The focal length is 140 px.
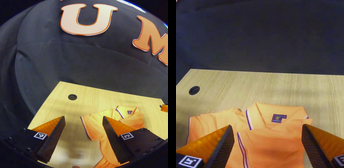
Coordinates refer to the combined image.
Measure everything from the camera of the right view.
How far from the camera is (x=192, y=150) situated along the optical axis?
91 mm

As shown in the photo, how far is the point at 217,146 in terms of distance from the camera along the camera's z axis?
0.105 m

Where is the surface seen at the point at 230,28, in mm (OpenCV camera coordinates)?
(-90, -190, 369)

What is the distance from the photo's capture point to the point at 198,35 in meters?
0.421

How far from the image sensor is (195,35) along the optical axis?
0.425m

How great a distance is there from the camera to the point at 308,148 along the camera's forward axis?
116 mm

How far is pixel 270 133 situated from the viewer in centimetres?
32.9

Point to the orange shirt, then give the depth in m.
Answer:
(267, 161), 0.273 m

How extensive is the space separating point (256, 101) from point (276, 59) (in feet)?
0.569

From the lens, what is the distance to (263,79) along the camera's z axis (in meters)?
0.505

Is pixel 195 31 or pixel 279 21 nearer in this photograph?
pixel 279 21

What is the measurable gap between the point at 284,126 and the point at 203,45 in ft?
1.386

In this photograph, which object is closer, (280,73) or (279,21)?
(279,21)

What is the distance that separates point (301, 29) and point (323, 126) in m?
0.301

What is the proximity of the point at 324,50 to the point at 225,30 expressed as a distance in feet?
1.028

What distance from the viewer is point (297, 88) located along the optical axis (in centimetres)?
44.0

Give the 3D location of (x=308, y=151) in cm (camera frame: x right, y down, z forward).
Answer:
(4.9, 7.9, 11.6)

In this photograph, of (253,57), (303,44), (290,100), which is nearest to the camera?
(303,44)
